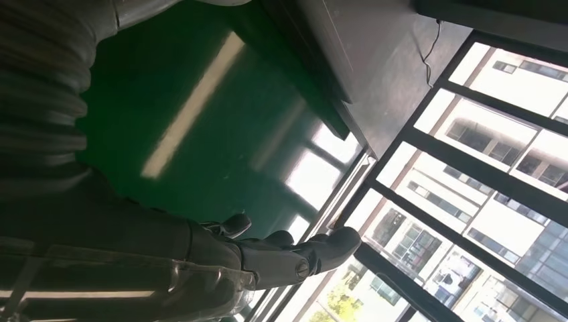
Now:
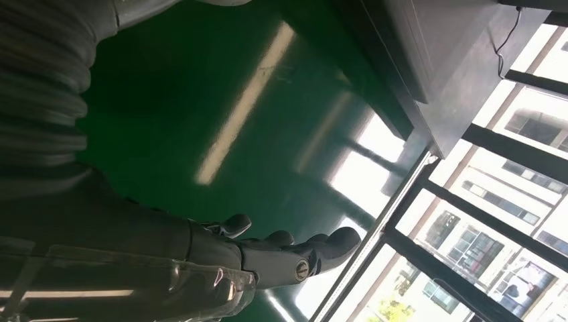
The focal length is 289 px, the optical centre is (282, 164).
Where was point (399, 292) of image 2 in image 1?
[349, 287]
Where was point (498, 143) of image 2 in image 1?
[437, 148]
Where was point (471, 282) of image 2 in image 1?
[411, 277]
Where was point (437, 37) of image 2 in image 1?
[355, 38]
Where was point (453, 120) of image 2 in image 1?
[385, 122]
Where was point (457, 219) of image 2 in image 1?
[404, 217]
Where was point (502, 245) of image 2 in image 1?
[440, 242]
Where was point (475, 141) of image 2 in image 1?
[419, 145]
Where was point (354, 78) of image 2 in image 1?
[281, 74]
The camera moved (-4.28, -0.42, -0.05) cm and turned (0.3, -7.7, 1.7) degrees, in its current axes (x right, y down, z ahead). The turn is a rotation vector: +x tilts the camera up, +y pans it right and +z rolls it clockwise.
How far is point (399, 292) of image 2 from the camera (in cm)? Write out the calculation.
Same point in image 1: (349, 287)
Lens distortion: small
Without the rotation = (349, 287) rotated by (-0.3, 7.7, -1.7) degrees = (396, 291)
Disparity in x = 396 - 399 = -3 px, too small to triangulate
Estimated depth ≈ 209.3 cm
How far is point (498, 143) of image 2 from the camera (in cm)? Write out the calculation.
Same point in image 1: (437, 148)
Lens distortion: small
Without the rotation = (437, 148) rotated by (-0.3, 7.7, -1.7) degrees = (491, 143)
Disparity in x = 491 - 498 = -7 px, too small to triangulate
Estimated depth ≈ 179.7 cm
